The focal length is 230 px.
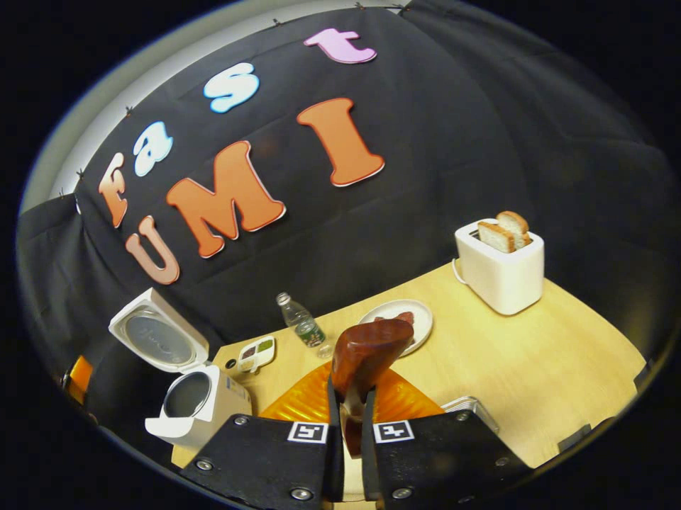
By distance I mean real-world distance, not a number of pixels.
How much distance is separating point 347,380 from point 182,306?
93.9 centimetres

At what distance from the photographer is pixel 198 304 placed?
740mm

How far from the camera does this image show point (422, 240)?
675 mm

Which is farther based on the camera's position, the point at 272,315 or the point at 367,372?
the point at 272,315

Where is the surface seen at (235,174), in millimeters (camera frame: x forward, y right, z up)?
(579, -311, 269)

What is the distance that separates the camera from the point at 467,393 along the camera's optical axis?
0.868ft

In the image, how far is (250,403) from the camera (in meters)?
0.397

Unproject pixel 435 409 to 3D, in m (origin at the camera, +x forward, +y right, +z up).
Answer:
(0.074, 0.043, -0.081)

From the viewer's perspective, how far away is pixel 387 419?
72mm

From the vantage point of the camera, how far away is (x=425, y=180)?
0.603m

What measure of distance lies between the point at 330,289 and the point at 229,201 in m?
0.449

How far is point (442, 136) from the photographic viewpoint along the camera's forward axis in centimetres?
54.5

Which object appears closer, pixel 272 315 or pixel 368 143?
pixel 368 143

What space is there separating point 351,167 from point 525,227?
1.538 ft

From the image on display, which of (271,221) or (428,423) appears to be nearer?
(428,423)

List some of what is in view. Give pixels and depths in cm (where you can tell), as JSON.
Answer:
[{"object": "water bottle", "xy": [301, 326]}, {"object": "dark wooden spoon", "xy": [367, 346]}, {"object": "white toaster", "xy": [501, 273], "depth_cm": 33.2}, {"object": "wooden table", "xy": [530, 354]}, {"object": "small seasoning dish", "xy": [255, 351], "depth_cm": 65.2}, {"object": "rice cooker", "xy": [197, 400], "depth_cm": 31.6}]

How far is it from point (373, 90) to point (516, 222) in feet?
1.839

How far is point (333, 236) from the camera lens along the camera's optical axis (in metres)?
0.666
